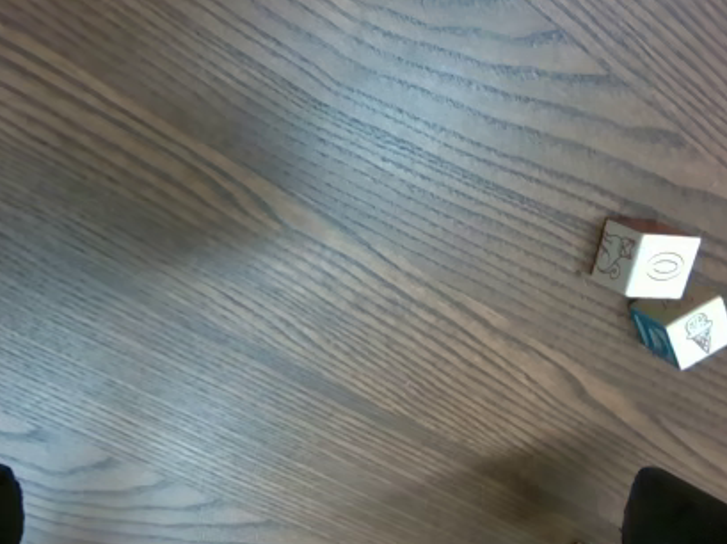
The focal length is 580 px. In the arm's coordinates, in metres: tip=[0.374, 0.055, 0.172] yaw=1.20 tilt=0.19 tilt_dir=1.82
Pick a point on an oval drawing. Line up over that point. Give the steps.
Oval drawing: at (663, 265)
Going straight down, the gripper lands at: (252, 234)
Gap right in the picture ≈ 0.186 m
Gap up in the picture ≈ -0.011 m
Picture right, in the arm's axes = (cos(yaw), sin(yaw)) = (cos(1.20), sin(1.20)) = (0.362, 0.932)
Picture up, in the arm's axes = (-sin(yaw), cos(yaw)) = (-0.932, 0.362)
Move = gap right × picture right + gap up × picture up = 0.186 × (0.362, 0.932) + (-0.011) × (-0.932, 0.362) = (0.078, 0.169) m
New position = tip + move = (0.374, 0.055) + (0.078, 0.169) = (0.452, 0.224) m
Length of the move = √(0.078² + 0.169²) = 0.186 m
Lined up before the move (within 0.02 m)? 0.186 ≥ 0.02, so no
